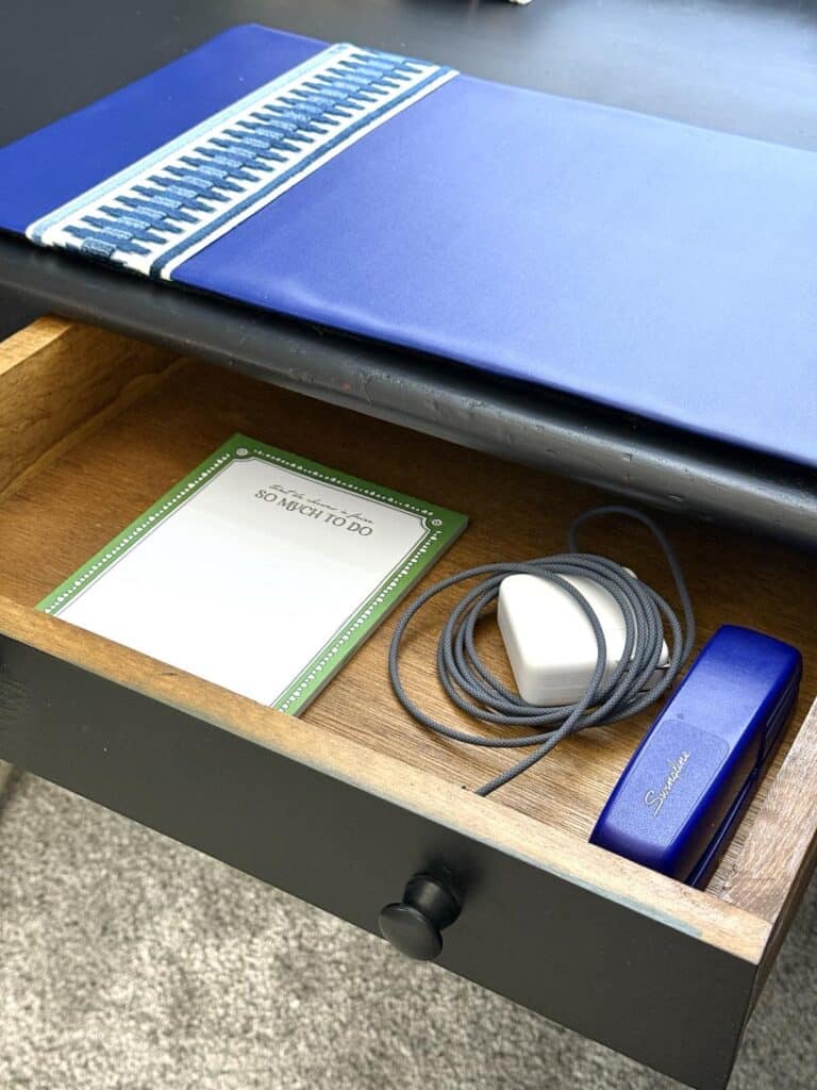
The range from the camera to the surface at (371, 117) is 892 millimeters.
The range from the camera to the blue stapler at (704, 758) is 658 millimeters.
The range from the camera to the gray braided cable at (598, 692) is 719 millimeters.
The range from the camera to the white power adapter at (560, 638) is 727 millimeters.
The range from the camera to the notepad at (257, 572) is 790 millimeters.
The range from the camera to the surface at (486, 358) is 729 millimeters.
